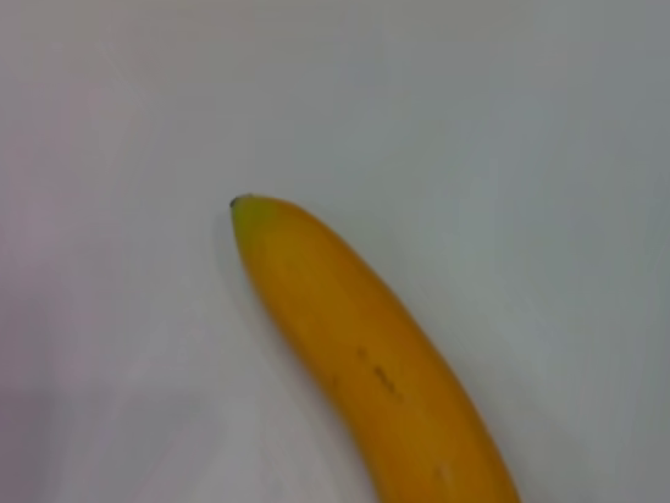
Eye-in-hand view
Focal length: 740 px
> Can you tell how far the bare table at [529, 110] is from the camera? (Unit: centimetres) Use a full sentence.
The bare table at [529, 110] has a depth from the camera of 30.4 cm.
> Find the depth of the spot at [71, 115]. (Unit: centimetres) Use a full sentence.
In camera coordinates, the spot at [71, 115] has a depth of 29.9 cm.
> Is the camera more than 61 cm away from the spot at [597, 121]?
no
> What's the depth of the spot at [632, 205] in this frame? (Unit: centimetres) Use a full sentence.
The camera sees the spot at [632, 205] at a depth of 28.6 cm.
> Depth to the spot at [349, 134], please. (Unit: centimetres) Use a full sentence.
From the lens, the spot at [349, 134] is about 29.7 cm away.
> Where along the depth axis is the spot at [278, 101], counting from the camera? (Unit: centimetres) Use a full sentence.
The camera's distance to the spot at [278, 101] comes out to 30.3 cm.
> How far into the scene is the spot at [623, 65], counting from the camera? (Unit: centimetres) Use a full sentence.
The estimated depth of the spot at [623, 65] from the camera is 31.5 cm.
> need distance the spot at [632, 205] to the bare table at [529, 110]
(Unit: centimetres) Use a full sentence.
The distance separating the spot at [632, 205] and the bare table at [529, 110] is roughly 5.6 cm.
